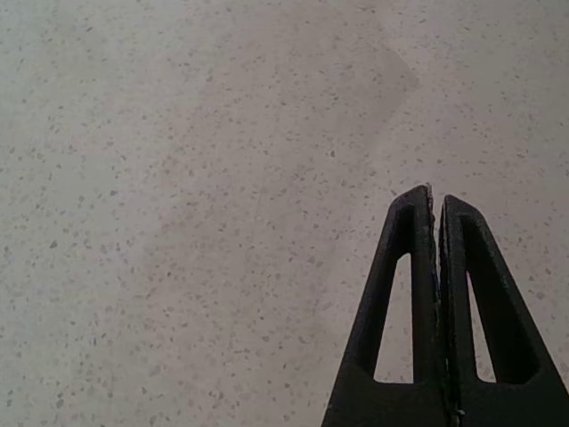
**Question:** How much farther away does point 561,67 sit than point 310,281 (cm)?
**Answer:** Approximately 5.4 centimeters.

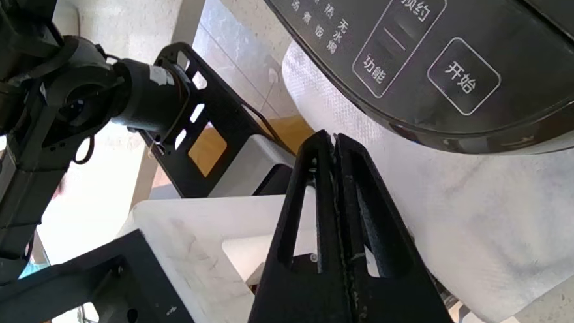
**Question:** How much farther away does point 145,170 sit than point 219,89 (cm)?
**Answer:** Approximately 26.9 centimeters.

